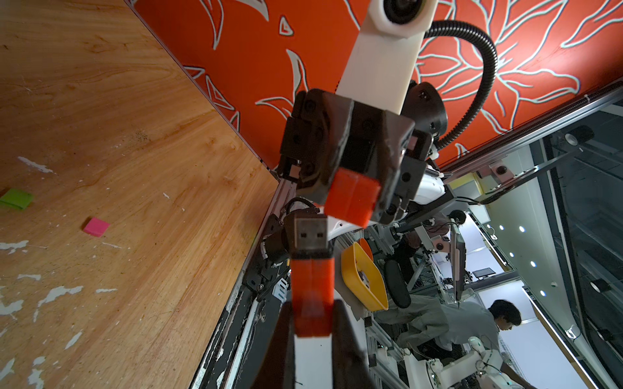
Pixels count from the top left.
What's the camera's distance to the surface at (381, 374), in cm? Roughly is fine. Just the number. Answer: 66
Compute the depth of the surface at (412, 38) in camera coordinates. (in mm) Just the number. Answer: 145
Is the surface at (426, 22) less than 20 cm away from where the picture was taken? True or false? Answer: true
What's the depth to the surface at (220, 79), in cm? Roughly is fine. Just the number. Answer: 62
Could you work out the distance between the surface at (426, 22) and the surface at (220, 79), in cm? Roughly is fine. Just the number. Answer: 63
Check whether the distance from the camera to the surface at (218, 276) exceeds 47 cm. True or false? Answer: false
